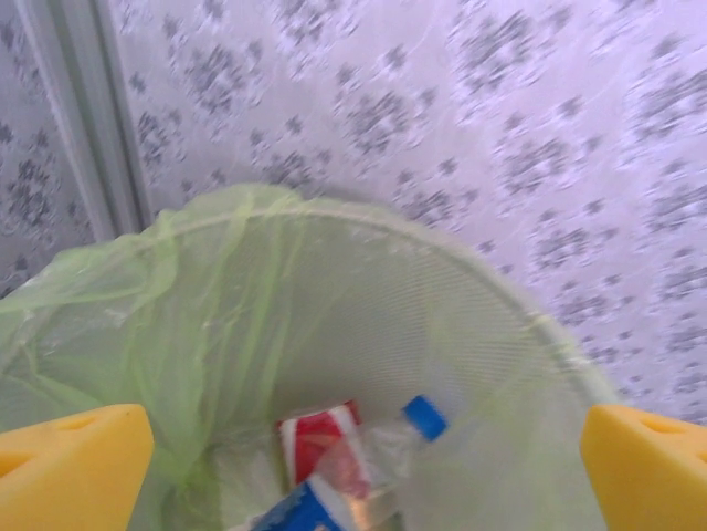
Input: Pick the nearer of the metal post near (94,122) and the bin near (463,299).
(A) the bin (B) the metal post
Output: (A) the bin
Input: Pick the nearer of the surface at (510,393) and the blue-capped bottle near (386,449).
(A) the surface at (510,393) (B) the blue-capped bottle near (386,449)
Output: (A) the surface at (510,393)
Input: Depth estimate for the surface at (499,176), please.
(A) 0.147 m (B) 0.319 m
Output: (B) 0.319 m
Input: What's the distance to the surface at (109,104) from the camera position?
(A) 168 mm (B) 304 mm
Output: (B) 304 mm
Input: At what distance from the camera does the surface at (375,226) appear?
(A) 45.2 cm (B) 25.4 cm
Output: (B) 25.4 cm
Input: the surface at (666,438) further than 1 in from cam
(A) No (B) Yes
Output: (B) Yes
